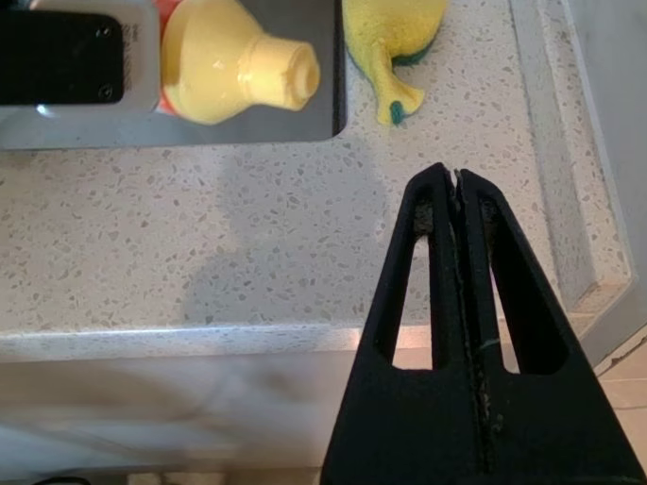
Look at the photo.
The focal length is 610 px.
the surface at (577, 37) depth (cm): 27.2
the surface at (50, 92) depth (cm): 19.3
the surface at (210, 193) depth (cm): 31.7
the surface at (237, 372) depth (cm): 36.4
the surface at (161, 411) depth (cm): 45.2
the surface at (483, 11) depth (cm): 34.3
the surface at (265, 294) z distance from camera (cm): 29.5
